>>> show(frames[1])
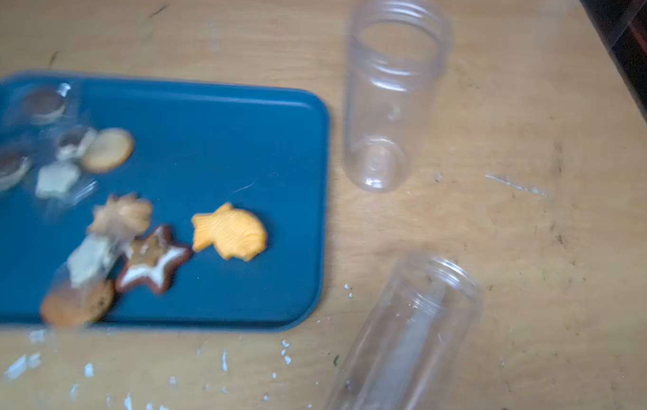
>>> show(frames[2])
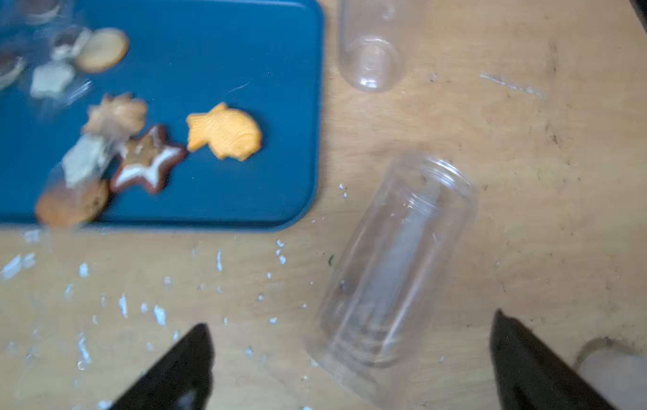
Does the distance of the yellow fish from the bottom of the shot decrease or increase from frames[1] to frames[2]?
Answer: increase
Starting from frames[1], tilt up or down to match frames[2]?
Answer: down
